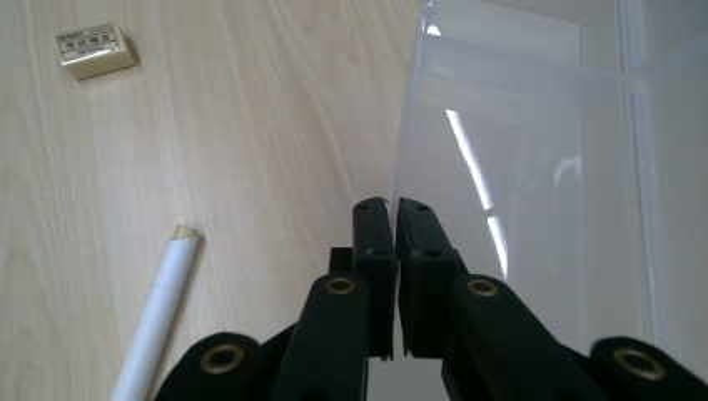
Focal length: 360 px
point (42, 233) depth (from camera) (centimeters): 17.0
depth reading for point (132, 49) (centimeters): 21.0
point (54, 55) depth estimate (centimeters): 20.2
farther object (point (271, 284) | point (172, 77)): point (172, 77)
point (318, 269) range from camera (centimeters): 18.2
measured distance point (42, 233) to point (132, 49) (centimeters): 11.3
